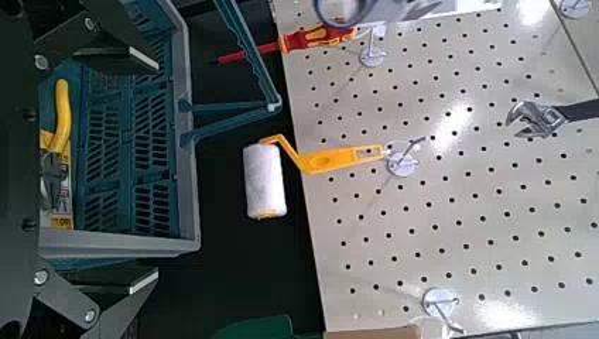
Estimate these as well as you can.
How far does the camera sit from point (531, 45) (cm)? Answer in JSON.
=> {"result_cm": 42.1}
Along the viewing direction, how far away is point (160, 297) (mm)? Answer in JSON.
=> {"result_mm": 421}
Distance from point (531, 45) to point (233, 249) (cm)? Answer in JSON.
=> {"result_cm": 50.1}
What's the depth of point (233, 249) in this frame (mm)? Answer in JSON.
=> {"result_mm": 423}
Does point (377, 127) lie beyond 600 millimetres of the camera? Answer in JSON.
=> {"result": false}
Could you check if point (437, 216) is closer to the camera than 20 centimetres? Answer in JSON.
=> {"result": false}
